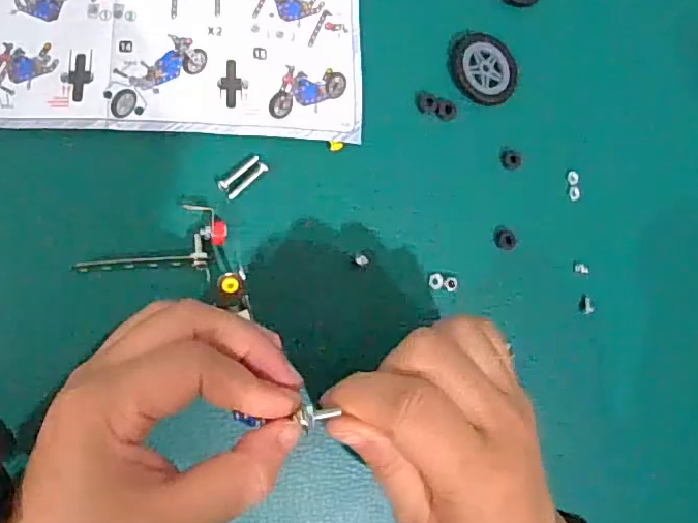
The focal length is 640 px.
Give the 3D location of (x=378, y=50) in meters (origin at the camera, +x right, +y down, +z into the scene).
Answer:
(0.017, -0.100, 0.296)

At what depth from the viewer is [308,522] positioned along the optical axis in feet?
0.94

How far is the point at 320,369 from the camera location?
0.957 feet

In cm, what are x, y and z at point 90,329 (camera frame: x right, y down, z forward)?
(-10.9, 3.0, 25.5)

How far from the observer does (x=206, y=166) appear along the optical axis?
27.0cm

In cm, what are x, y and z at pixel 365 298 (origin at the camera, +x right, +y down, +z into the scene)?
(0.8, 1.7, 29.4)

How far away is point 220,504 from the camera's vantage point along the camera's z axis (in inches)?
7.57

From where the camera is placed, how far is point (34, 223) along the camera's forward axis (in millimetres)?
247

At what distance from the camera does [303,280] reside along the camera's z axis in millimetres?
286

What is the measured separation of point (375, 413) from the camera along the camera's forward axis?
204mm

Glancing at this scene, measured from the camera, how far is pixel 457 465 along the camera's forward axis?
19.9 centimetres

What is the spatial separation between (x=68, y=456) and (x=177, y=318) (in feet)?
0.20

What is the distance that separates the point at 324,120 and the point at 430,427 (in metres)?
0.15

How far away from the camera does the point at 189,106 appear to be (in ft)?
0.87
